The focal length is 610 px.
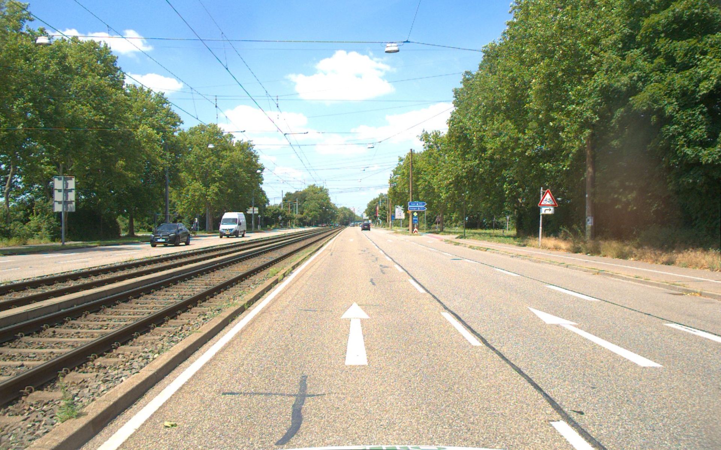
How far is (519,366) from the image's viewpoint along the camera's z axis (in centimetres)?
667

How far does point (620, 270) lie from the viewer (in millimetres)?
20053

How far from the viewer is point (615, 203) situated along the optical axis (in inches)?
1235

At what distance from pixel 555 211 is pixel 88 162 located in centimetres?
3720

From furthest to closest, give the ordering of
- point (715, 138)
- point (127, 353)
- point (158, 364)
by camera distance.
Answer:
point (715, 138), point (127, 353), point (158, 364)

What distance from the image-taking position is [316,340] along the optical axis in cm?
801

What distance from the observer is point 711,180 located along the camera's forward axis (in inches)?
887

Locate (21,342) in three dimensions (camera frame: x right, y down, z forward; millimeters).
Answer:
(-4456, 1494, 7823)

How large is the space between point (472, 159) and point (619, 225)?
75.8 ft

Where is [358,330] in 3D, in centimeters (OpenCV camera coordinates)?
(-11, 151, 879)

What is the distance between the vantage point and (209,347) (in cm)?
747

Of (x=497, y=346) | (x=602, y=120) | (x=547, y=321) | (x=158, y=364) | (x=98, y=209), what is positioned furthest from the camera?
(x=98, y=209)

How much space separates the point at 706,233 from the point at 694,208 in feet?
4.91

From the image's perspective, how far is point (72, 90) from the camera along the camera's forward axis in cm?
5569

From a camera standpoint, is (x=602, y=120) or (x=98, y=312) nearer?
(x=98, y=312)

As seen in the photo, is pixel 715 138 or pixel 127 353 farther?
pixel 715 138

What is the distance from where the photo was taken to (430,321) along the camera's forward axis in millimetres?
9727

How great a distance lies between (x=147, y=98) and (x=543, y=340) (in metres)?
79.7

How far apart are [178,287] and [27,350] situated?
24.0 ft

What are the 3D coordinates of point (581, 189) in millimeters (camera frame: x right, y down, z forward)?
(12786, -1808, 36065)

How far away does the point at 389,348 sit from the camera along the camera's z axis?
7568 mm

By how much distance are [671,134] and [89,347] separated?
19.2m

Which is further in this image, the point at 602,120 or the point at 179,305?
the point at 602,120
